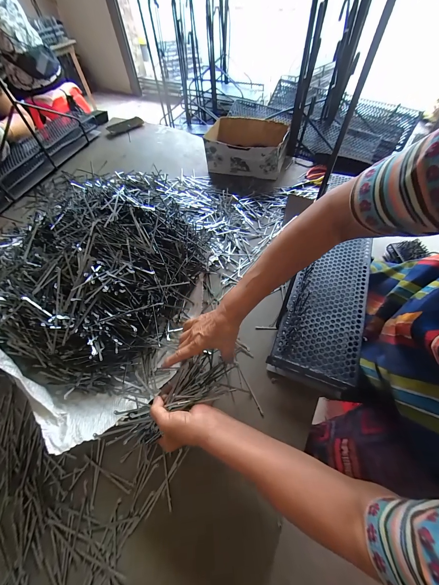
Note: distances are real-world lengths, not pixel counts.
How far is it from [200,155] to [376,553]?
45.08 inches

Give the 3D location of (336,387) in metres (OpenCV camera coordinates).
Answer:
(0.216, 0.176, 0.412)

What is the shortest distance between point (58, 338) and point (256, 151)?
76.5cm

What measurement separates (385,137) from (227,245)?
32.97 inches

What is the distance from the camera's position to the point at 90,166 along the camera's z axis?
0.950 meters

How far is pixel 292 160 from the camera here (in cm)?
85.8

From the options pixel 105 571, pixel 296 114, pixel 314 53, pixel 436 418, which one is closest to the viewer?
pixel 436 418

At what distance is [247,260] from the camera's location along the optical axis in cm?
63.6

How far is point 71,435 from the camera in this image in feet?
1.121

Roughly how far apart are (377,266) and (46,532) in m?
0.857

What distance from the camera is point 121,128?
3.532ft

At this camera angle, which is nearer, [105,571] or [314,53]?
[105,571]

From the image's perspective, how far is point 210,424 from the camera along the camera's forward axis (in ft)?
1.133

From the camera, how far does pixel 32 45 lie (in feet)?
5.331

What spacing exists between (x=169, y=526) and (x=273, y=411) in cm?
24.9

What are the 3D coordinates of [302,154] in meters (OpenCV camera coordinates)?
(0.341, -0.566, 0.914)

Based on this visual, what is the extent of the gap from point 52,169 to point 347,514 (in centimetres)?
132.4

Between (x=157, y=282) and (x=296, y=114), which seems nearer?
(x=157, y=282)

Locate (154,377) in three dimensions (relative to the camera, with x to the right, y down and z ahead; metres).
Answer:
(-0.139, 0.181, 0.477)

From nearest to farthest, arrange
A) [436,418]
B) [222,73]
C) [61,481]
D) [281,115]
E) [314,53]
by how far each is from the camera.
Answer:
[436,418], [61,481], [314,53], [281,115], [222,73]

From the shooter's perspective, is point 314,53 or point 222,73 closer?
point 314,53

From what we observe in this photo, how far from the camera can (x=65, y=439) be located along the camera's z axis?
335 millimetres

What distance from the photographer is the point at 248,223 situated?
69.9cm
